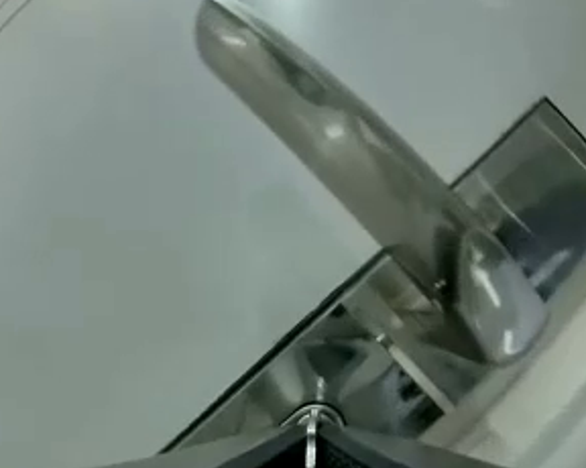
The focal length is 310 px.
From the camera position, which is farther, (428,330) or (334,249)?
(334,249)

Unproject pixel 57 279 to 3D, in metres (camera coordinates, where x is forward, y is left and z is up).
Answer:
(0.149, 0.132, -0.022)

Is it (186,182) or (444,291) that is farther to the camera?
(186,182)

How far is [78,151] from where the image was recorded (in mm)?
167

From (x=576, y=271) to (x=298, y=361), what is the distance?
0.436 ft

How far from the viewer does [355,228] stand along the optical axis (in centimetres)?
13.1

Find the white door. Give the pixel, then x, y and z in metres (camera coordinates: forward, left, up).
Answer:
(49,208), at (0.161, 0.146, 0.019)

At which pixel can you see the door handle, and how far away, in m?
[342,135], 0.069 m

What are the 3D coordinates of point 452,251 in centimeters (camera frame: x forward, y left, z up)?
(5.9, -3.3, -0.3)

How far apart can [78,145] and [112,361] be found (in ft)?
0.423

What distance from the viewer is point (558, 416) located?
75 mm

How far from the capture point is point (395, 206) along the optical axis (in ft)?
0.212

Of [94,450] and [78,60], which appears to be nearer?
[94,450]

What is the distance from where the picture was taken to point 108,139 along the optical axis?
0.165 m

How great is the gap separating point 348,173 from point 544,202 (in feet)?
0.369

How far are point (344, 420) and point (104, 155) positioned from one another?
183mm

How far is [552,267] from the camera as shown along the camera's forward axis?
110 mm

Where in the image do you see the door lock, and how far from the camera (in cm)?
(353,371), 10.8 cm

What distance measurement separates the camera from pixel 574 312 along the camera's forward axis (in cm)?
10.5

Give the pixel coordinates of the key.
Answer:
[308, 428]

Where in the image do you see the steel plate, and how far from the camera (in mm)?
(536, 196), 119 mm

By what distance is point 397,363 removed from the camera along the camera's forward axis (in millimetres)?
105
